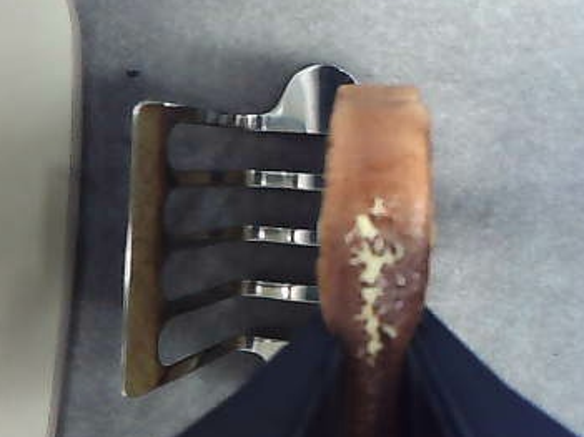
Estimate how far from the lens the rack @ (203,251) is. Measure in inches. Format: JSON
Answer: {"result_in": 10.8}
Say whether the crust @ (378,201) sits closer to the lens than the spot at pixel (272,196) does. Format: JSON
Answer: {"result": true}
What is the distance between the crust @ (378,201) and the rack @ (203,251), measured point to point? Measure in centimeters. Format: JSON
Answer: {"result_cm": 17.8}
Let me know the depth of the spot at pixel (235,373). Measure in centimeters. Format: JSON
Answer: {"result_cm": 27.2}
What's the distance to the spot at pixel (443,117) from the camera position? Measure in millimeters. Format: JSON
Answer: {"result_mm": 246}
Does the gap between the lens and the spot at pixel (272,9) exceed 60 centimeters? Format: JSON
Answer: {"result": false}
